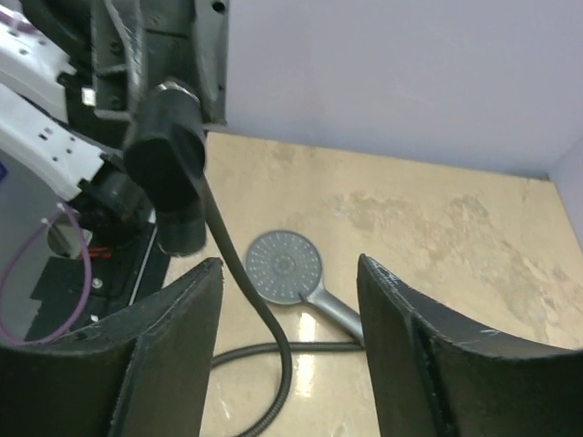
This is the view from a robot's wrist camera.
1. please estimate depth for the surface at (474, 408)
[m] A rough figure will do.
Roughly 0.06 m from the viewpoint.
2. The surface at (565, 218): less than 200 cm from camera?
Yes.
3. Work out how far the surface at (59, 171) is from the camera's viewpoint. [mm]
443 mm.
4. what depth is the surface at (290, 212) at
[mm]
Maybe 665 mm.
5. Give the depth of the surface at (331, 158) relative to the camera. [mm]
That's 749 mm.
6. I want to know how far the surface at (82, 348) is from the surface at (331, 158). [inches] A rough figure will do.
The distance is about 28 in.
